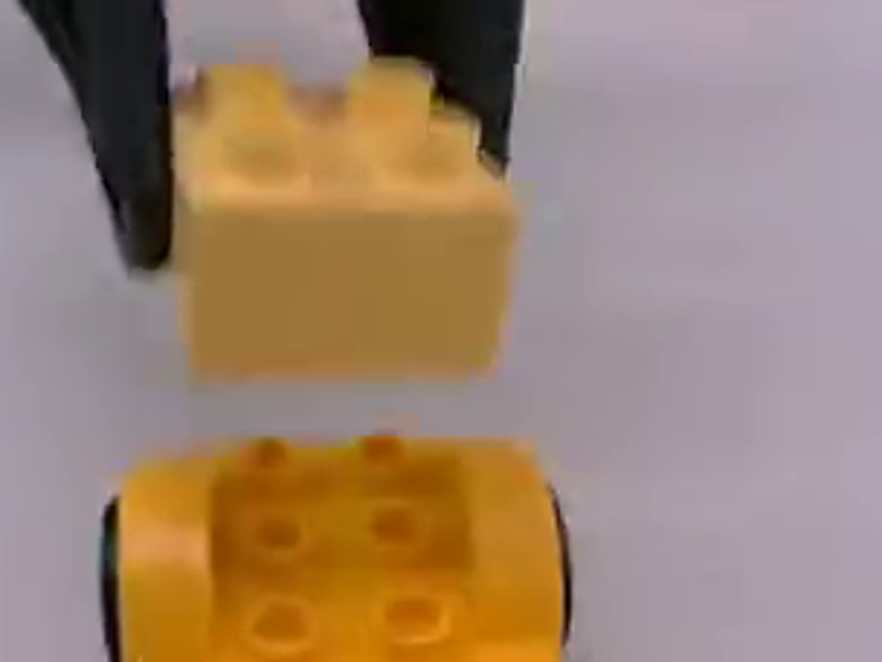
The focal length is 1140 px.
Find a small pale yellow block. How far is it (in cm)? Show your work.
Pixel: (346, 230)
Edge pixels: (177, 225), (513, 217)
Span in pixels = √((513 - 177)² + (225 - 217)²) = 336 px
Physical span ≈ 3.2 cm
Distance = focal length × physical span / span in pixels = 1140 × 3.2 / 336 = 10.9 cm
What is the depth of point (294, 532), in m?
0.157
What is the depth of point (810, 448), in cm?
20.9
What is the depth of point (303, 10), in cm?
37.7
